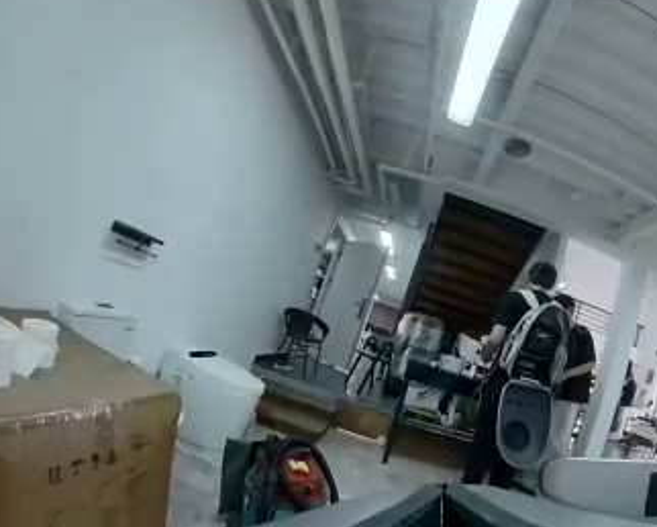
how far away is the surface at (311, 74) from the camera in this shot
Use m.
approx. 2.317 meters
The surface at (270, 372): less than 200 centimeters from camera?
no
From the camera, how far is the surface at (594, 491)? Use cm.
approx. 6.9 centimeters
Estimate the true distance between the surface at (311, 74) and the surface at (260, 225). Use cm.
approx. 123.4 centimeters
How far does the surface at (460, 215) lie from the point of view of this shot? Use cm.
approx. 347.3 centimeters
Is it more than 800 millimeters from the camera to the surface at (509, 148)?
yes
